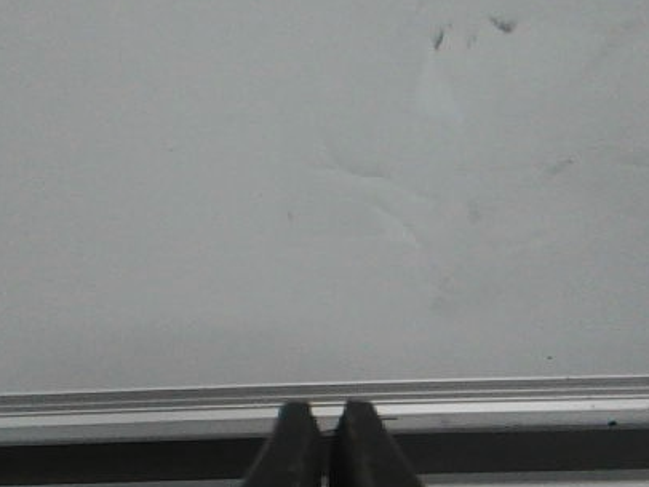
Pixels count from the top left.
depth at the surface at (160, 468): 290 millimeters
sensor-to-surface at (355, 292) distance: 251 millimeters
range to the surface at (59, 347): 260 millimeters
the surface at (445, 7) z distance from camera: 210 millimeters
